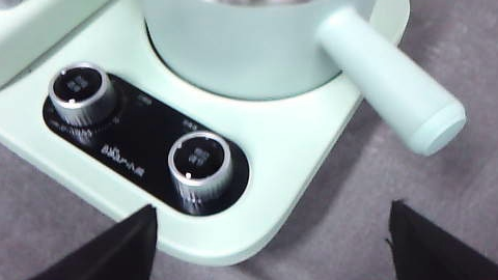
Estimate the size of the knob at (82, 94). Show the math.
Actual size ≈ 3.8 cm
Edge pixels: (68, 65), (96, 123)
Size in the image = √((96 − 68)² + (123 − 65)²) = 64 px
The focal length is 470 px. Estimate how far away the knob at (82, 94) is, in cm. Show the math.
Distance from the camera = focal length × actual size ÷ size in the image = 470 × 3.8 ÷ 64 = 27.9 cm
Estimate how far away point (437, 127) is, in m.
0.21
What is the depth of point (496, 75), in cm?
38.3
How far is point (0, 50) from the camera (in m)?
0.27
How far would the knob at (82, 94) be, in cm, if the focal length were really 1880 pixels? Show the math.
Distance from the camera = focal length × actual size ÷ size in the image = 1880 × 3.8 ÷ 64 = 111.6 cm
